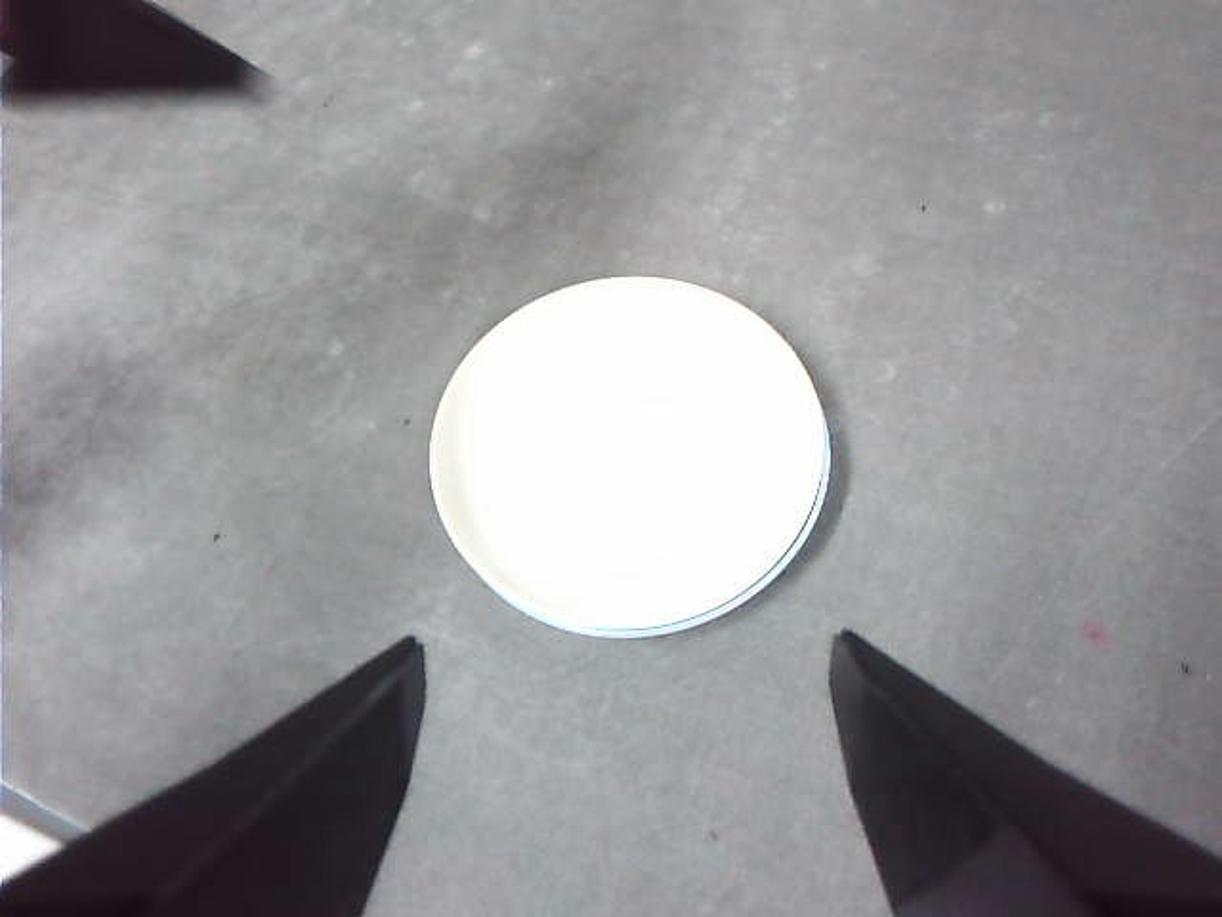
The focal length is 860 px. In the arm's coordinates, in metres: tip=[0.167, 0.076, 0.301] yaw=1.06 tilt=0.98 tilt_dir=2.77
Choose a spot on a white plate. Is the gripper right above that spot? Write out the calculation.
White plate: at (631, 444)
Going straight down, the gripper lands at: (762, 911)
Offset right in the image ≈ -0.052 m
Offset up in the image ≈ 0.226 m
Image right, in the arm's axes = (cos(yaw), sin(yaw)) = (cos(1.06), sin(1.06)) = (0.489, 0.872)
Image up, in the arm's axes = (-sin(yaw), cos(yaw)) = (-0.872, 0.489)
Move = offset right · image right + offset up · image up = -0.052 · (0.489, 0.872) + 0.226 · (-0.872, 0.489) = (-0.223, 0.065) m
New position = tip + move = (0.167, 0.076) + (-0.223, 0.065) = (-0.056, 0.141) m
Distance to move = √((-0.223)² + 0.065²) = 0.232 m
Lined up (within 0.02 m)? 0.232 ≥ 0.02, so no
